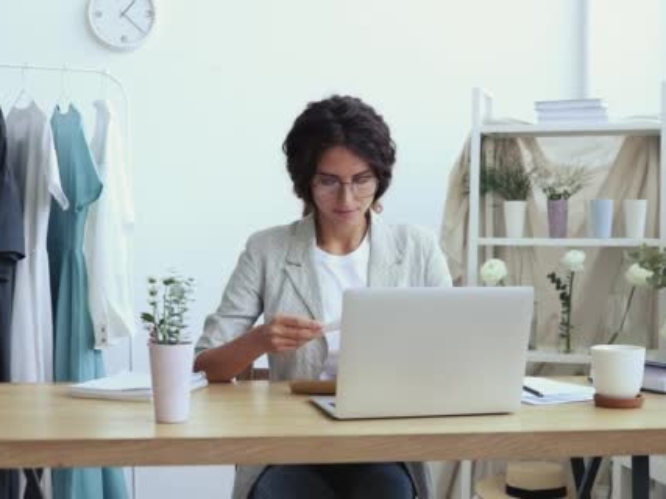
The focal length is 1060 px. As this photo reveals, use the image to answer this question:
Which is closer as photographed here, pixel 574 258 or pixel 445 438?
pixel 445 438

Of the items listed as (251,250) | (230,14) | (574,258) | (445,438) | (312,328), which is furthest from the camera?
(230,14)

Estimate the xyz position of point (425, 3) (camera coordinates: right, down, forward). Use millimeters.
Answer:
(356, -950, 4093)

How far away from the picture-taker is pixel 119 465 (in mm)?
1544

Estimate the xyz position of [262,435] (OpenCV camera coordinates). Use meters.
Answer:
(-0.10, 0.27, 1.55)

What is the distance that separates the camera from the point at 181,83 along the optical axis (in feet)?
13.0

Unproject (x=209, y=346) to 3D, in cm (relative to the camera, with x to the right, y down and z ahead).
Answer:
(-27, 21, 230)

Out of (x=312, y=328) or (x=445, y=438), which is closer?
(x=445, y=438)

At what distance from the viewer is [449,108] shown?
4100 millimetres

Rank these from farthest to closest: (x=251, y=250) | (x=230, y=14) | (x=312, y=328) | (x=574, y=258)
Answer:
(x=230, y=14), (x=574, y=258), (x=251, y=250), (x=312, y=328)

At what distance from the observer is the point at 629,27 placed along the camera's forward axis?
407cm

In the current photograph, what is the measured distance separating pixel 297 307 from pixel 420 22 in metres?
2.03

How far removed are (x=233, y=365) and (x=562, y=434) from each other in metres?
0.75

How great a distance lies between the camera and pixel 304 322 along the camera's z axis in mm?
1903

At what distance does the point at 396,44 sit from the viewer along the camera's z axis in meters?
4.07

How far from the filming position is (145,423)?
1657 millimetres

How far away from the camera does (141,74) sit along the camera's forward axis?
3.92 meters

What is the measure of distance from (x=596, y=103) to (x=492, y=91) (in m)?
0.69

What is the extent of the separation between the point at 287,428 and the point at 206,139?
8.14 feet

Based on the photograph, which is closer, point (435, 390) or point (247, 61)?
point (435, 390)

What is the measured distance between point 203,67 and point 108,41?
1.15ft

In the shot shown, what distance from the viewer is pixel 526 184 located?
3663mm

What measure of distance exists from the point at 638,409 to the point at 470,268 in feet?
6.00
